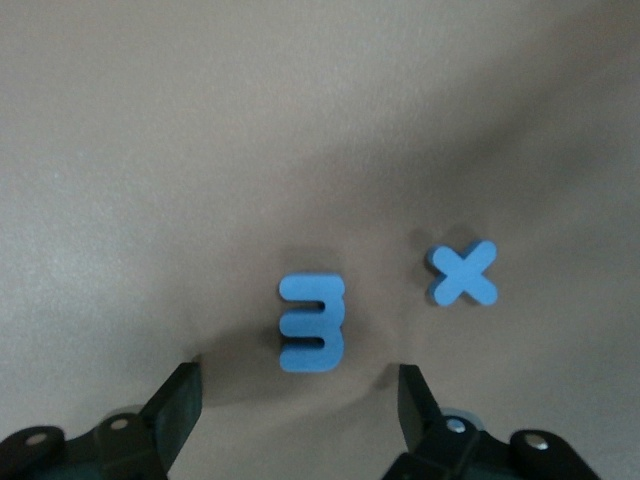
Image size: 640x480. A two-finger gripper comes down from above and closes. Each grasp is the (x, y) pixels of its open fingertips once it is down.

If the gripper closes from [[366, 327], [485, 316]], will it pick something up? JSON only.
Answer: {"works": false, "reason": "slips"}

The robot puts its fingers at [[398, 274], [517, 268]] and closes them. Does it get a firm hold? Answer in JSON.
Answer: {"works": true}

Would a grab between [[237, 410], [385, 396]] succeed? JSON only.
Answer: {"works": false, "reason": "misses"}

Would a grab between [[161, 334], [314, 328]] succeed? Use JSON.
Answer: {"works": false, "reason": "finger_hits_object"}

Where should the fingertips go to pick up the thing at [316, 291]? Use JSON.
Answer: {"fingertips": [[250, 319], [371, 320]]}

